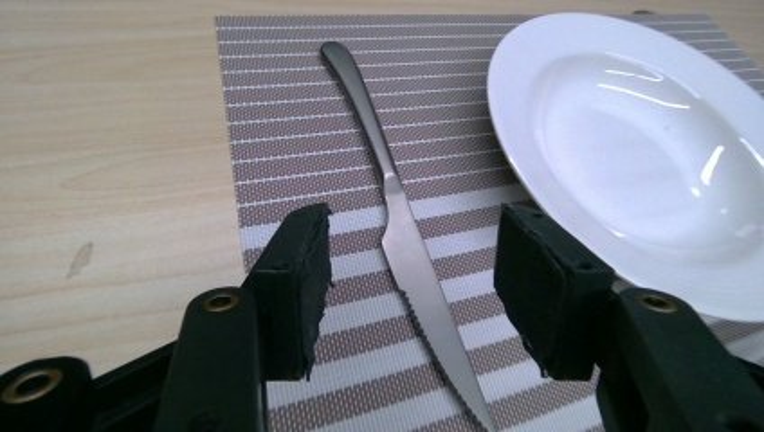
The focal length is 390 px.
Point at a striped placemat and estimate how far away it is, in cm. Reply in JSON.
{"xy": [375, 389], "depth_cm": 16.1}
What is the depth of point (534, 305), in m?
0.09
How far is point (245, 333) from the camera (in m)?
0.06
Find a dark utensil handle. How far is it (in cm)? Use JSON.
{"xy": [336, 54], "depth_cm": 24.1}
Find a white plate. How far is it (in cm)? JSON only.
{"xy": [629, 121], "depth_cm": 26.4}
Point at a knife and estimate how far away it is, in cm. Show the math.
Location: (404, 247)
Edges: (383, 246), (418, 232)
Size in the image = sqrt((418 - 383)^2 + (246 - 232)^2) = 38 px
Real size: about 2.0 cm
Distance = focal length * real size / size in the image = 390 * 2.0 / 38 = 20.5 cm
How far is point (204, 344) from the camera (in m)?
0.06
